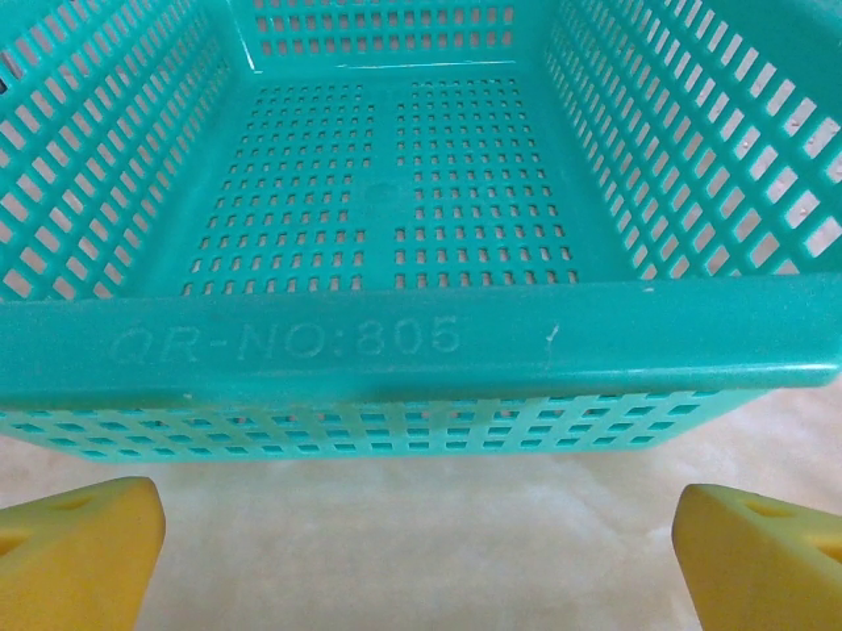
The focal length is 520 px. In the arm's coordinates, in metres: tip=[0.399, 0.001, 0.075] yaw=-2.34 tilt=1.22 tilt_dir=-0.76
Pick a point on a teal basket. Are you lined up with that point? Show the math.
Teal basket: pixel (308, 229)
Spot straight below the gripper: (417, 606)
Gap right in the picture ~ -0.053 m
Gap up in the picture ~ 0.159 m
Picture right, in the arm's axes = (cos(yaw), sin(yaw)) = (cos(-2.34), sin(-2.34)) = (-0.696, -0.718)
Picture up, in the arm's axes = (-sin(yaw), cos(yaw)) = (0.718, -0.696)
Move = gap right * picture right + gap up * picture up = -0.053 * (-0.696, -0.718) + 0.159 * (0.718, -0.696) = (0.151, -0.073) m
Target = tip + move = (0.399, 0.001) + (0.151, -0.073) = (0.550, -0.072) m
Distance to move = sqrt(0.151**2 + (-0.073)**2) = 0.168 m
Lined up (within 0.02 m)? 0.168 >= 0.02, so no
